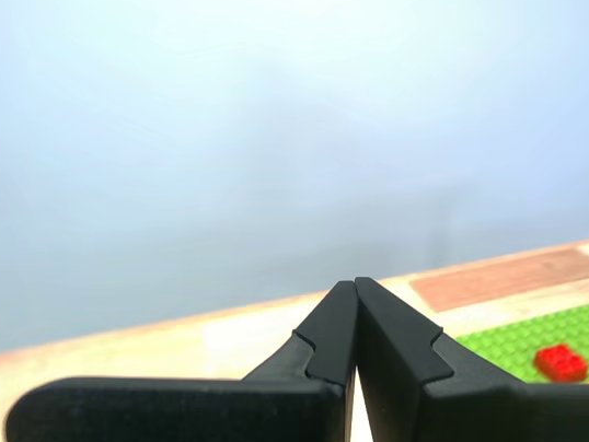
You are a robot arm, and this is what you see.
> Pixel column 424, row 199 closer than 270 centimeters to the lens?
yep
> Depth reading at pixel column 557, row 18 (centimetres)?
103.5 centimeters
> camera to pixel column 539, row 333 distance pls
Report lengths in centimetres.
44.6 centimeters
